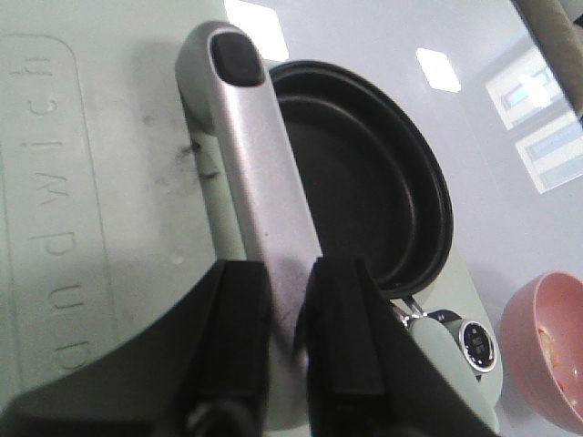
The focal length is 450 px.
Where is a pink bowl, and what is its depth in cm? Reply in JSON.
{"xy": [547, 305], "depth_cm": 41.0}
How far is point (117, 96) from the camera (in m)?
0.151
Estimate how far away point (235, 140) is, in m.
0.130
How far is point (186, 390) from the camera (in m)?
0.066
